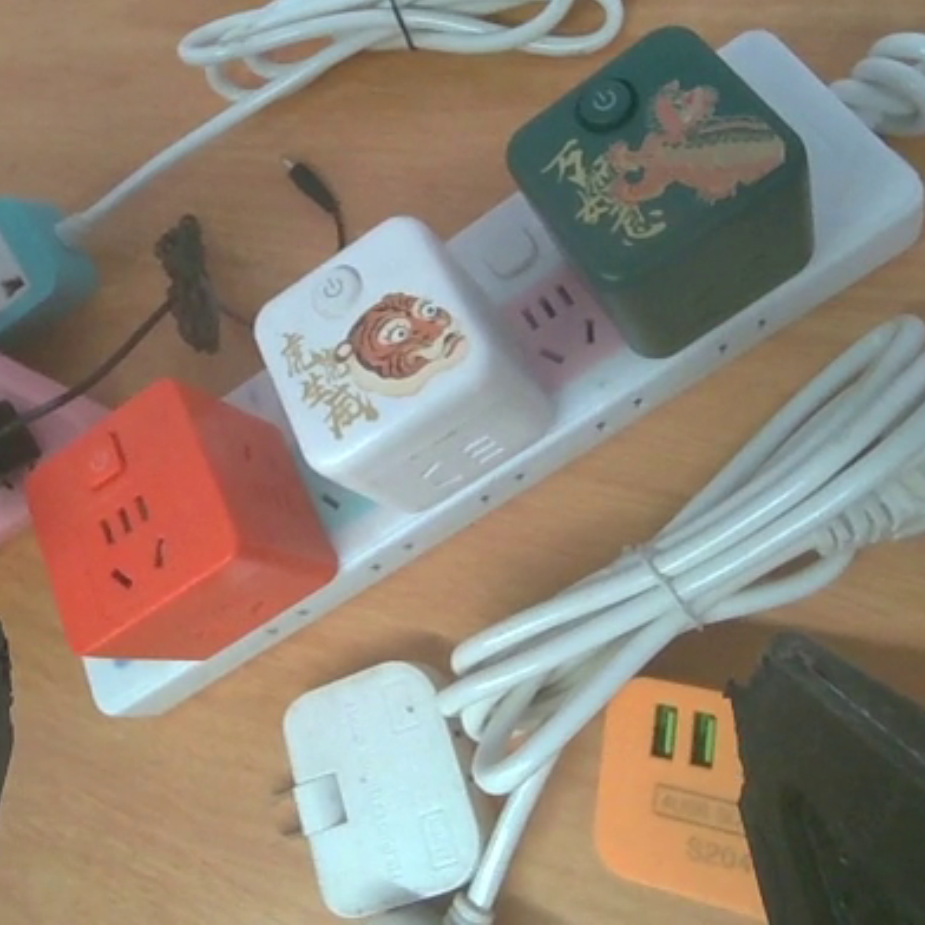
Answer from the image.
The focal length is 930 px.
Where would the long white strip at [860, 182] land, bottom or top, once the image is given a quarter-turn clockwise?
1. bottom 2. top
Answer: 1
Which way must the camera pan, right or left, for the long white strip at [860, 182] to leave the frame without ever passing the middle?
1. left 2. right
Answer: 1
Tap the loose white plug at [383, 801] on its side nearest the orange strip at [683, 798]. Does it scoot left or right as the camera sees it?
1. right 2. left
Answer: 2
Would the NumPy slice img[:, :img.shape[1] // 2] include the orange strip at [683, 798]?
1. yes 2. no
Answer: 2
